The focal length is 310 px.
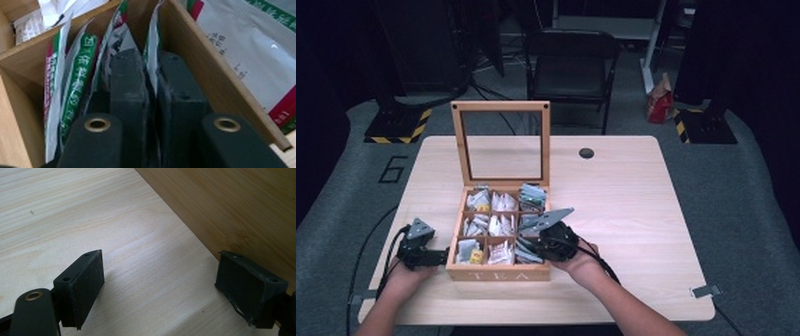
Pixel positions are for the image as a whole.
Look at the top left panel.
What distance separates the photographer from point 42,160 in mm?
107

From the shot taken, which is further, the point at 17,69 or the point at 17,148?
the point at 17,69

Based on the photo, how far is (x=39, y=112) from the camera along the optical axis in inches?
5.51

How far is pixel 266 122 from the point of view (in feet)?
0.318

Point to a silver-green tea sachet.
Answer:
(151, 45)

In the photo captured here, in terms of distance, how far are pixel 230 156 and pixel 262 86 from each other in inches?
2.62

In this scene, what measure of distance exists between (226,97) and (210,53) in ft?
0.052

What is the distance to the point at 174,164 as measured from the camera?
79mm

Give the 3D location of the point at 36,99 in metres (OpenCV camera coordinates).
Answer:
(-0.050, 0.007, 0.138)

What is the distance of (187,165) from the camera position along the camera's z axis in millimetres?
80

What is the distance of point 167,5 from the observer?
4.70 inches

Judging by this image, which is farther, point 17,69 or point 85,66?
point 17,69

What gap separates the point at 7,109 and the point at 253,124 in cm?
7.8

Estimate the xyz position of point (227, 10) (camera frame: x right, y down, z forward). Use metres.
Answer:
(0.030, -0.028, 0.119)

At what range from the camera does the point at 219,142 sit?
6.5cm

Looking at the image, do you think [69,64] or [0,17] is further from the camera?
[0,17]

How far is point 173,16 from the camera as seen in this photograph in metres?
0.119

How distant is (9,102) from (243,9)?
0.088m
